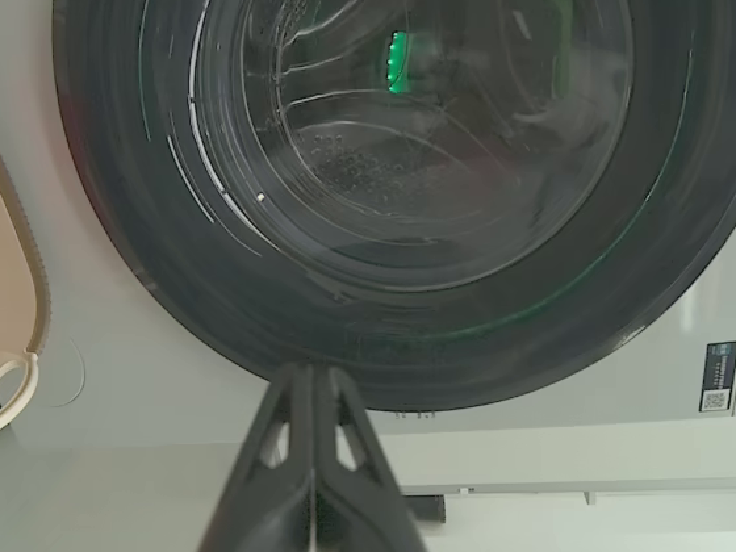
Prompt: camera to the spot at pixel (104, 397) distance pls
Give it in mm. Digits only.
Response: 590

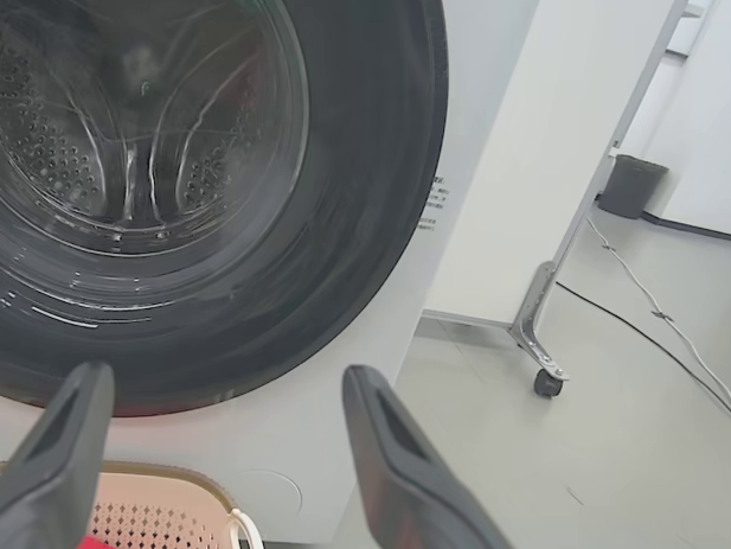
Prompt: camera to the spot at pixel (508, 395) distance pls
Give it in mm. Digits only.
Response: 1128

